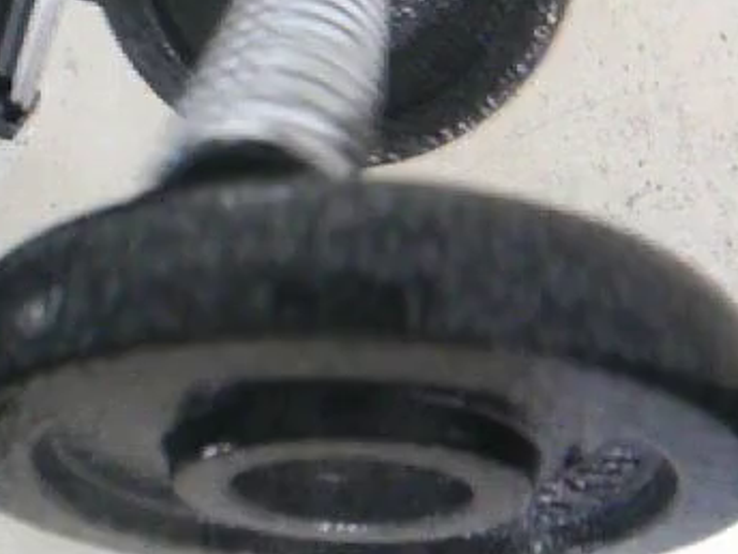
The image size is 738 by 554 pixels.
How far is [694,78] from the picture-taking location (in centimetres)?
30.2

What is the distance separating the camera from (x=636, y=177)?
301 mm

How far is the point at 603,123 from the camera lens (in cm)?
31.1

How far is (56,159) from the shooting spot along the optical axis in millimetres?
422

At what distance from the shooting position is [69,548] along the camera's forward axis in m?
0.356

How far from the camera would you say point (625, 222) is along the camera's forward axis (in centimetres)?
29.9

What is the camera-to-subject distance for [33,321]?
0.285 feet

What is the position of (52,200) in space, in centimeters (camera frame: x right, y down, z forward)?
(-12.4, -3.0, 41.6)

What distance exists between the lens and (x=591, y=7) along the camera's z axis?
0.326 metres

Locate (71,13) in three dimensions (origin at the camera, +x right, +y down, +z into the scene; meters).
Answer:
(-0.129, -0.113, 0.448)

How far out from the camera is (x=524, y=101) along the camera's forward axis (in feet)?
1.072
